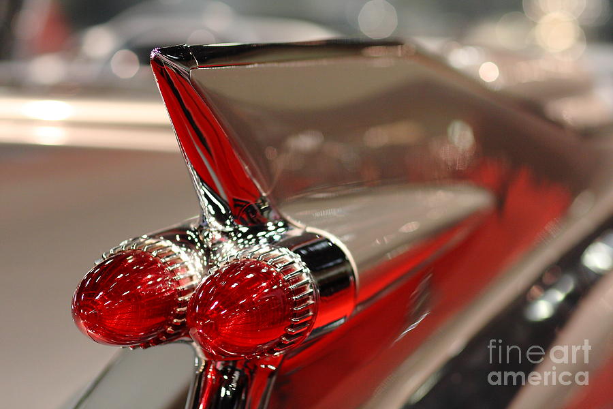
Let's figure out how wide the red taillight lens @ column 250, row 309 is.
roughly 0.094 m
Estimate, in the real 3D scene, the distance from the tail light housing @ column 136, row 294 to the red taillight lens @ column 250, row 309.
roughly 0.090 m
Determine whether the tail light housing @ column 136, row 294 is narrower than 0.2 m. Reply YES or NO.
YES
